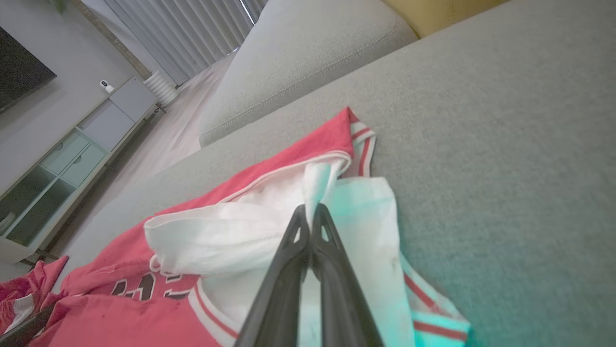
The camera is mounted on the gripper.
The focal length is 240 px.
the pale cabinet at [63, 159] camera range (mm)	1753
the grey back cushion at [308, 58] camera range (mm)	492
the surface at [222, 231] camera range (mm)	150
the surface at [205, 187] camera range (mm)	278
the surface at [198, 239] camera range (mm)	153
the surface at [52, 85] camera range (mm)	2063
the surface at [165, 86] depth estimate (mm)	2983
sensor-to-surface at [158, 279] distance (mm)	203
